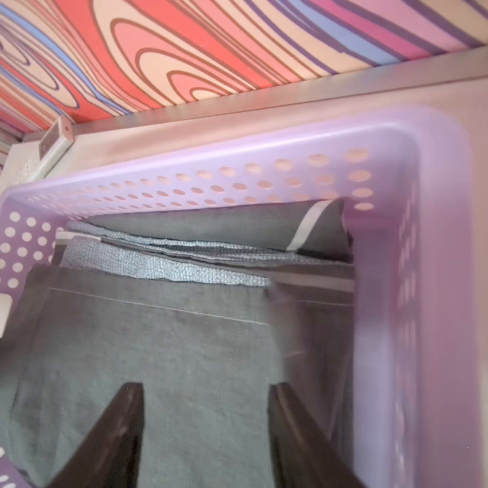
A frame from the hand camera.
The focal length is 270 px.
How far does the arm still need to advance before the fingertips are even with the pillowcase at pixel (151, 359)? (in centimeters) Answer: about 7.7 centimeters
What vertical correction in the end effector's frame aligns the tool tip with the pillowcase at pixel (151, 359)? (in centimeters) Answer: 6.7 centimeters down
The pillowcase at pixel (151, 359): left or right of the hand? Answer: left
